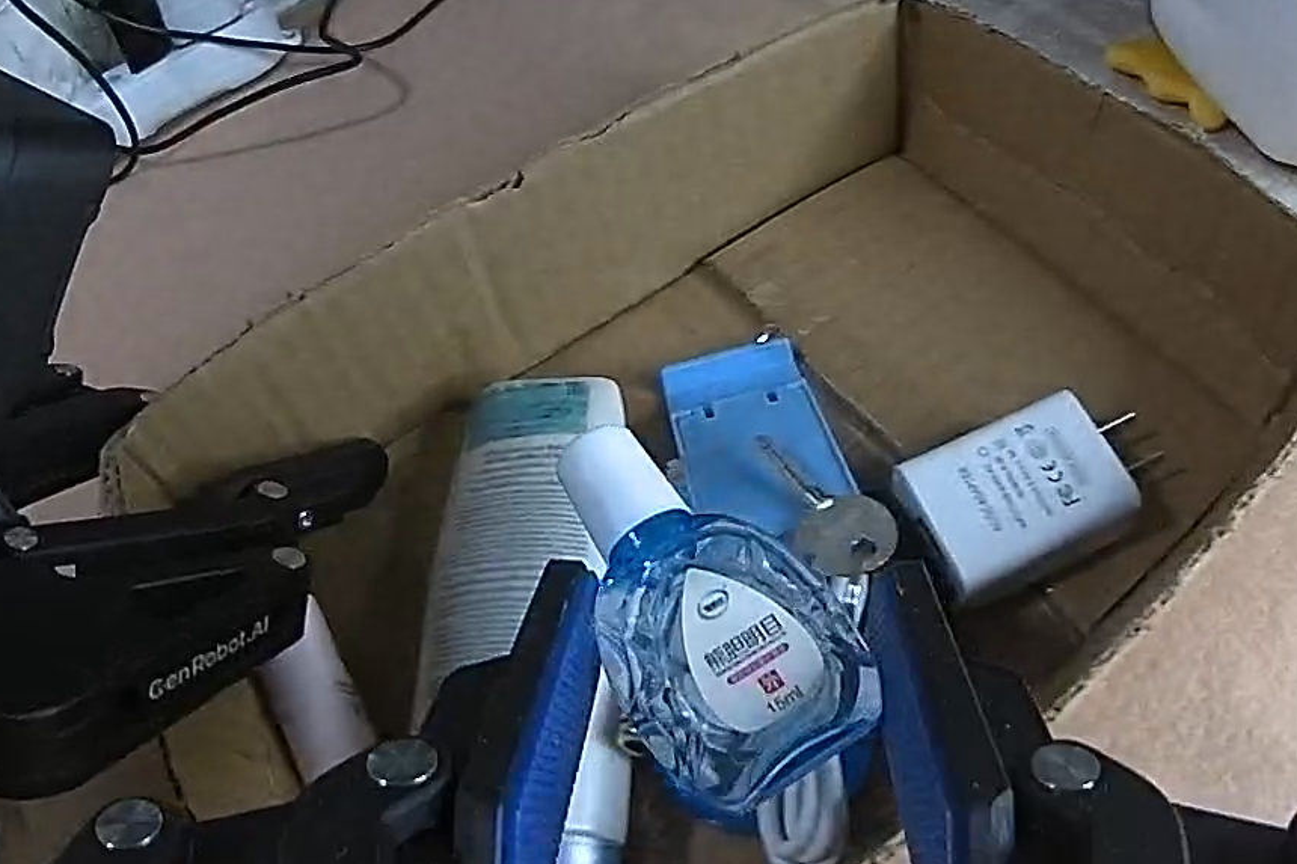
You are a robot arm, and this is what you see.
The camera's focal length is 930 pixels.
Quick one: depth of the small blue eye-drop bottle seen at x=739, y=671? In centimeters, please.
I'd say 10 centimeters.

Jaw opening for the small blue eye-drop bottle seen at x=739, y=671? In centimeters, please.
roughly 3 centimeters

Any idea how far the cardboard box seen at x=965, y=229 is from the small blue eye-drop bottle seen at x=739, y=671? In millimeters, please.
Best guess: 208 millimeters.

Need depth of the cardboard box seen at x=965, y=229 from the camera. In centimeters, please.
It's 28 centimeters away.

